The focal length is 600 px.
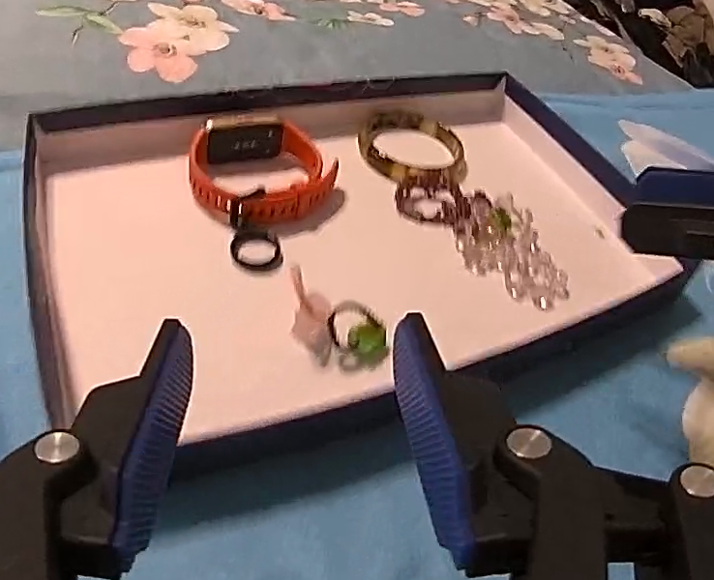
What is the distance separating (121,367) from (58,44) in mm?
369

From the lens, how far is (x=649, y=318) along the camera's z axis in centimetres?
28.1

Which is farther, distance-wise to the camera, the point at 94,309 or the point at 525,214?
the point at 525,214

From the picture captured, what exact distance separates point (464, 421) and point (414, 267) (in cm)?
18.8

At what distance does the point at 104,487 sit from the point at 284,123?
0.815 ft

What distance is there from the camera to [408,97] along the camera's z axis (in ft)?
1.142

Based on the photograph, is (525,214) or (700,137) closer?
(525,214)

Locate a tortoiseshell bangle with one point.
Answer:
[411, 148]

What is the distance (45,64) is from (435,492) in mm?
477

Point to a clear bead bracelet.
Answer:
[518, 254]

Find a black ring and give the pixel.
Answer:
(253, 249)

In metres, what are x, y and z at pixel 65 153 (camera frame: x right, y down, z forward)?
(-0.146, -0.065, 0.267)

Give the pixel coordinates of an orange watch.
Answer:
(261,177)

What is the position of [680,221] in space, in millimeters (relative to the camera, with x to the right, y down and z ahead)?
(111, -18, 182)

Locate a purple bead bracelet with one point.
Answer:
(431, 201)

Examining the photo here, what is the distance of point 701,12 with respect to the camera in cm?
141.2

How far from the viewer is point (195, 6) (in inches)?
22.04

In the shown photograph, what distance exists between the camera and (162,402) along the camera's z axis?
0.096 meters

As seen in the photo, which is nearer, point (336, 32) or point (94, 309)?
point (94, 309)

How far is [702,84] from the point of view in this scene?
1.405m

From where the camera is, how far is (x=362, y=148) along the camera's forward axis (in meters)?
0.322

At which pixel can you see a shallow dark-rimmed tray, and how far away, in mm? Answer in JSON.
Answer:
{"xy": [139, 267], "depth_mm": 242}

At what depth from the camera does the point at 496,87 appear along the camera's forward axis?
1.229ft
